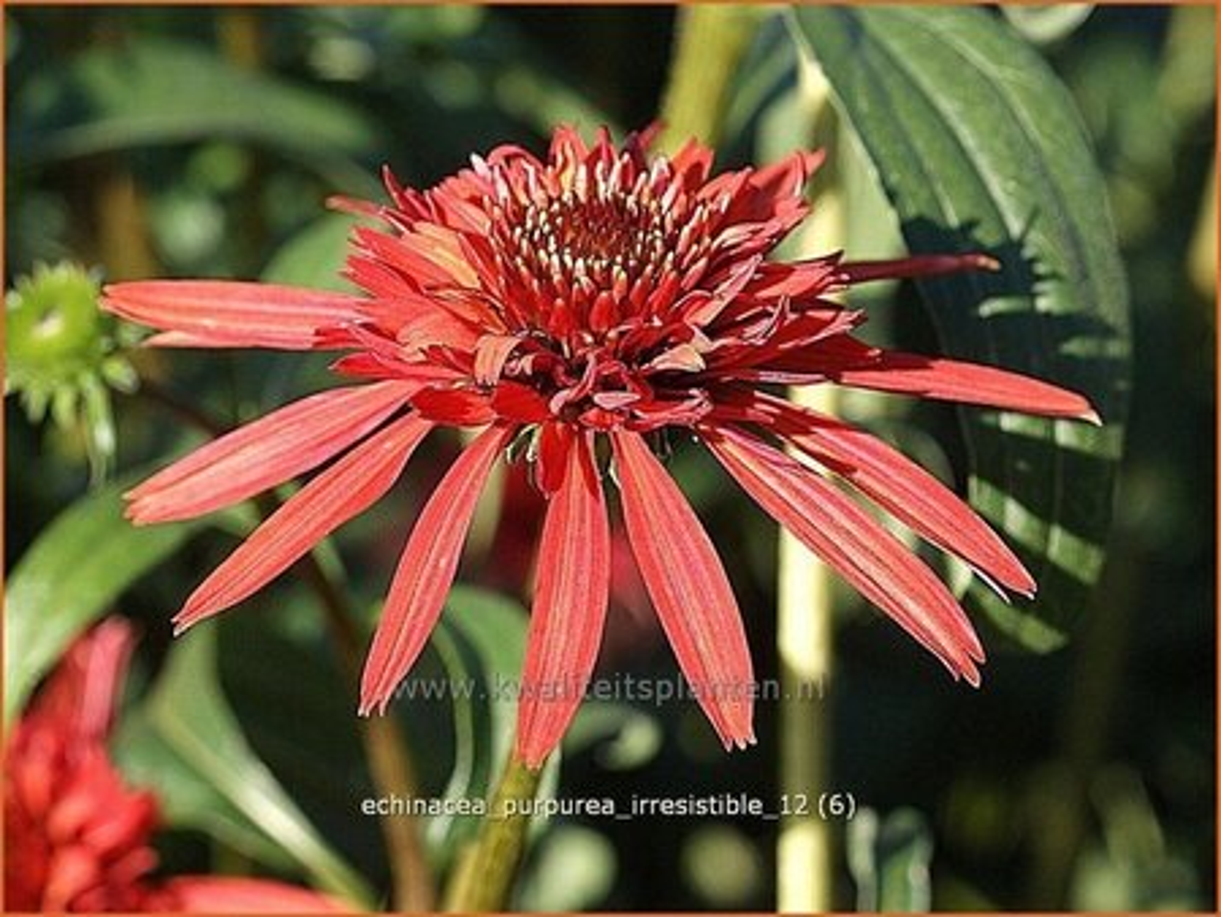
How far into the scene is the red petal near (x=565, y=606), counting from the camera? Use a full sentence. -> The red petal near (x=565, y=606) sits 32.7 centimeters from the camera.
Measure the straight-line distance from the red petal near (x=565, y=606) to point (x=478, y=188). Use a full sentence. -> The direct distance between the red petal near (x=565, y=606) and point (x=478, y=188) works out to 5.7 centimeters.
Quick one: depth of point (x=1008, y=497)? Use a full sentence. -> Seen from the camera, point (x=1008, y=497) lies at a depth of 36.7 centimeters.
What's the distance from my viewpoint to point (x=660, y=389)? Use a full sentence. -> From where the picture was taken, point (x=660, y=389) is about 34.3 centimeters away.
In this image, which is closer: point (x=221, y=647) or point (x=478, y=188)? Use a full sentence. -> Between point (x=221, y=647) and point (x=478, y=188), the one closer to the camera is point (x=478, y=188).
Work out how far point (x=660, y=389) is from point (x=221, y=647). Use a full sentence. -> Going straight from point (x=660, y=389) to point (x=221, y=647) covers 12.8 centimeters.
